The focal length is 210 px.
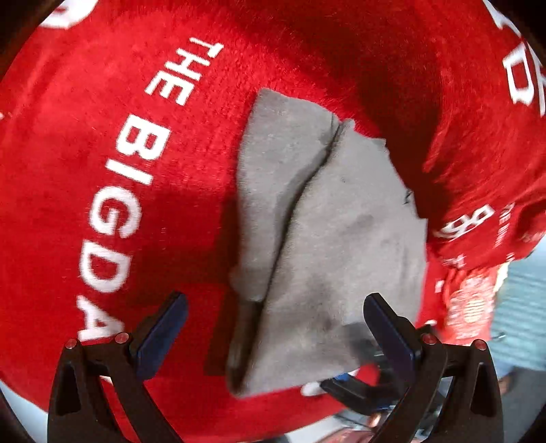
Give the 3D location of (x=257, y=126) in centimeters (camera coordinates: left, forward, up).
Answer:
(1.4, 14.9, 8.2)

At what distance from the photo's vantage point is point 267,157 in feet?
0.508

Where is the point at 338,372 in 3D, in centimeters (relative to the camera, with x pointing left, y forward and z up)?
(-6.1, 16.4, -13.6)

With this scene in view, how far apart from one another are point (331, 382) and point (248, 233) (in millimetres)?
209

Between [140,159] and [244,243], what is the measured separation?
0.314 feet

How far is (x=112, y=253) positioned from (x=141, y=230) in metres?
0.026

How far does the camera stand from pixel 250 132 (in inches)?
5.79

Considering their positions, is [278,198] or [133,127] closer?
[133,127]

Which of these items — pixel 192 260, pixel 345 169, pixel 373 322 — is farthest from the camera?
pixel 345 169

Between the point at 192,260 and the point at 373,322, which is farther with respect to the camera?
the point at 192,260

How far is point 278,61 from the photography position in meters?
0.161

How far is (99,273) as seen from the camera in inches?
3.94

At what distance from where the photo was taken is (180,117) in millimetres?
126

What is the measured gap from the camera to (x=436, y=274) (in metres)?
0.583

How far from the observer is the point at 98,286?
0.327 ft

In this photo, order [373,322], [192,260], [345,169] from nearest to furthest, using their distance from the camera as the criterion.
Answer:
[373,322]
[192,260]
[345,169]

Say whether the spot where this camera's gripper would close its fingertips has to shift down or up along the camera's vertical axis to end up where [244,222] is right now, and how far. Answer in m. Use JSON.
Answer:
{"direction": "up", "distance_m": 0.041}

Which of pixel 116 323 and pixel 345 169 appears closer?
pixel 116 323

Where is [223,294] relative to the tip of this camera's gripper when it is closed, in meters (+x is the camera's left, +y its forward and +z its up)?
(0.039, 0.022, -0.013)

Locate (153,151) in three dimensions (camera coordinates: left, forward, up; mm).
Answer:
(82, 118, 55)

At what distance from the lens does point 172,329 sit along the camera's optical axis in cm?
9.2

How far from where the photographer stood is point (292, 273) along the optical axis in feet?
0.522

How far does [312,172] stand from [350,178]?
5.2 centimetres

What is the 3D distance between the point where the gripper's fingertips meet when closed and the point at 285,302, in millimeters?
32

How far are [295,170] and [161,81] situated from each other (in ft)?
0.442

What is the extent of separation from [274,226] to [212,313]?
83 millimetres

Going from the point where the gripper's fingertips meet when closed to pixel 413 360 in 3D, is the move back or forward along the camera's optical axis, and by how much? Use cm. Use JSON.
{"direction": "back", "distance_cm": 7.5}
